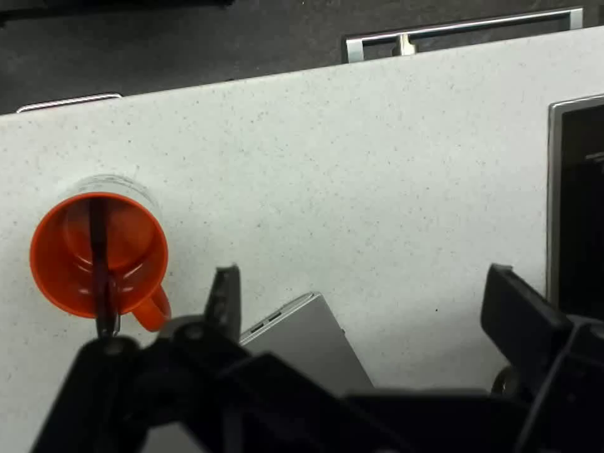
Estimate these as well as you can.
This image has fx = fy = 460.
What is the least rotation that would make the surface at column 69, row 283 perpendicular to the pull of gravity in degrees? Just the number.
87
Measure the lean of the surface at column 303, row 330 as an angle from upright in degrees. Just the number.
87
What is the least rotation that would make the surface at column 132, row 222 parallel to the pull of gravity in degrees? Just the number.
85
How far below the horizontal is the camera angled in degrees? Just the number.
67
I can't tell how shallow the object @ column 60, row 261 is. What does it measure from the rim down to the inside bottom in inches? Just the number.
3.5
